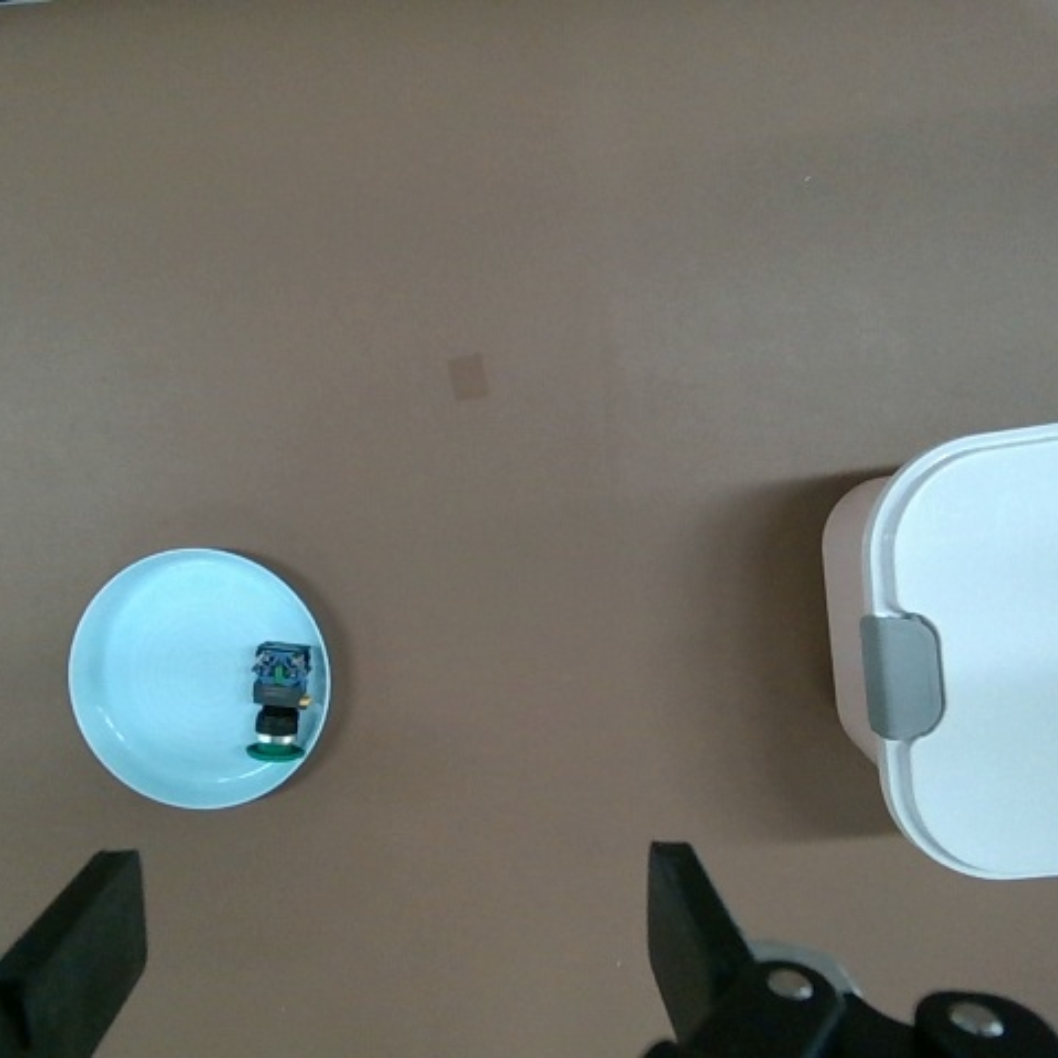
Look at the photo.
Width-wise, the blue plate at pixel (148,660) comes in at 0.184 meters.
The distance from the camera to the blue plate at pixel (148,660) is 0.612 meters.
